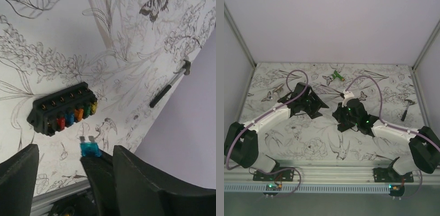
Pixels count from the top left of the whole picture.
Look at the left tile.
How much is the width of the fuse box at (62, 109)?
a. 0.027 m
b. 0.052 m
b. 0.052 m
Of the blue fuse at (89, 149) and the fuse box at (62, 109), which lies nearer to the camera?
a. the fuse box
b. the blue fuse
b. the blue fuse
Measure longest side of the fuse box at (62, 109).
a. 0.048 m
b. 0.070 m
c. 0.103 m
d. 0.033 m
c. 0.103 m
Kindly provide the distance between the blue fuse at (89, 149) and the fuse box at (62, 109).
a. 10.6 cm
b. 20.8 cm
a. 10.6 cm
